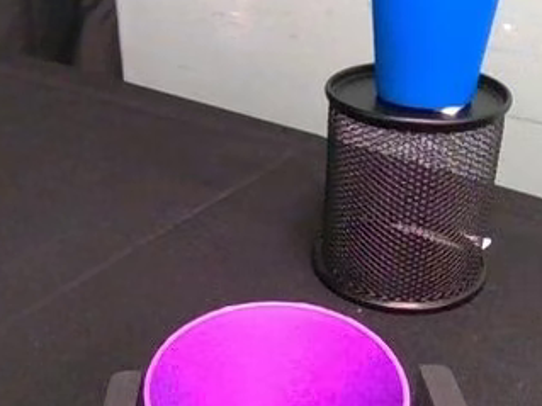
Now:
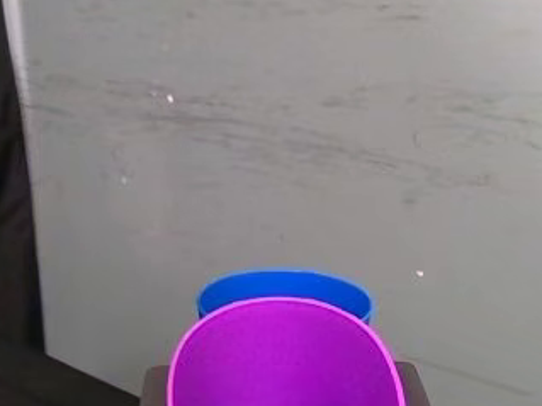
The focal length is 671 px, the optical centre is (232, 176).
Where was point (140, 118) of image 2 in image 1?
out of view
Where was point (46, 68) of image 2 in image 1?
out of view
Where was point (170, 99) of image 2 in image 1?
out of view
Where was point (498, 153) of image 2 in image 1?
out of view
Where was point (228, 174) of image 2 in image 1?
out of view
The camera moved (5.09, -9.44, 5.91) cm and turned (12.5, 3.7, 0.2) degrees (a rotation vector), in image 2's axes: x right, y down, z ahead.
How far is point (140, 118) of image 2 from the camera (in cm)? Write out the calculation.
In image 1: out of view, so can't triangulate
Estimated depth: about 84.2 cm
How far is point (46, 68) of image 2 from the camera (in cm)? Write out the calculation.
In image 1: out of view, so can't triangulate
Estimated depth: about 94.5 cm
